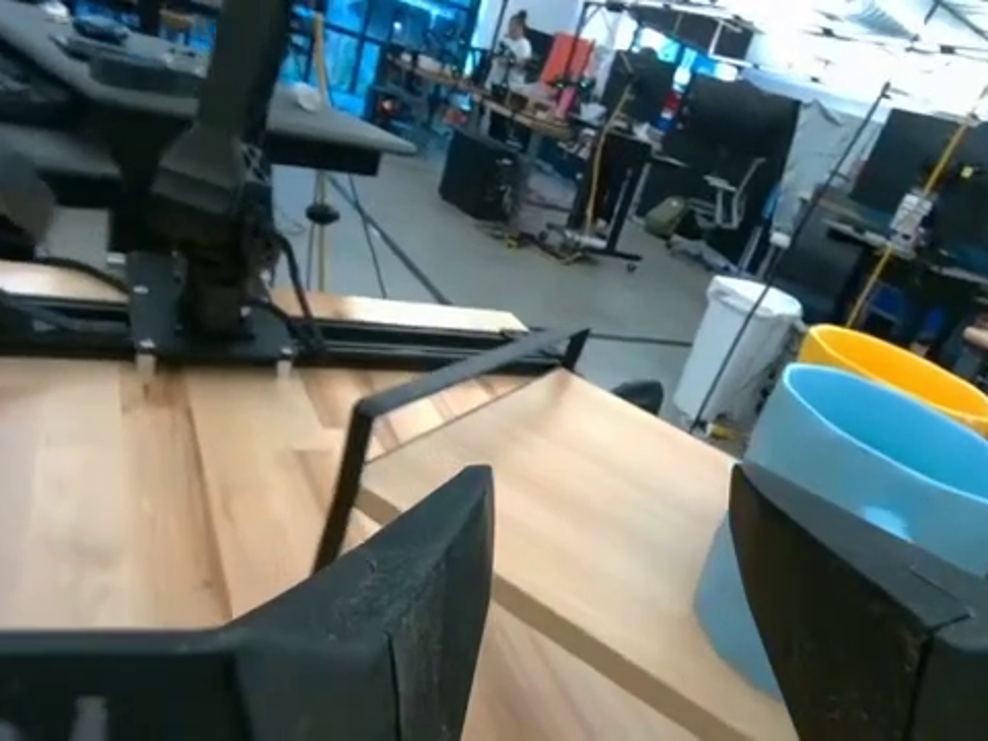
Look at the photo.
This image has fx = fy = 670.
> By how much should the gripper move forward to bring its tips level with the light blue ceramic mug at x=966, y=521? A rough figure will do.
Looks like 0.06 meters.
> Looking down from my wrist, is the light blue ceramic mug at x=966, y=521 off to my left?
No.
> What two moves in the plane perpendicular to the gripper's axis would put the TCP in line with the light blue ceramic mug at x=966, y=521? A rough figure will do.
You'd move 0.10 meters to the right and 0.05 meters down.
